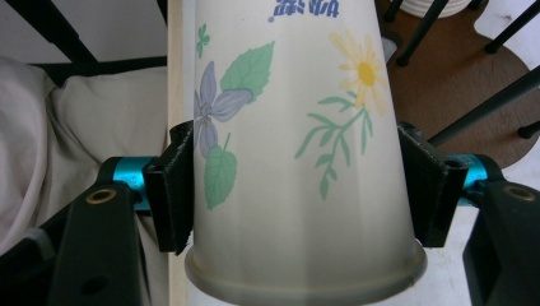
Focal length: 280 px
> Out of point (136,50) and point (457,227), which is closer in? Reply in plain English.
For point (136,50) versus point (457,227), closer to the camera is point (457,227).
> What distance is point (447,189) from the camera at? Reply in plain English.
In camera coordinates, point (447,189) has a depth of 6.8 cm.
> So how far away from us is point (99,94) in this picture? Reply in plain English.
Measured from the camera, point (99,94) is 37.0 cm away.
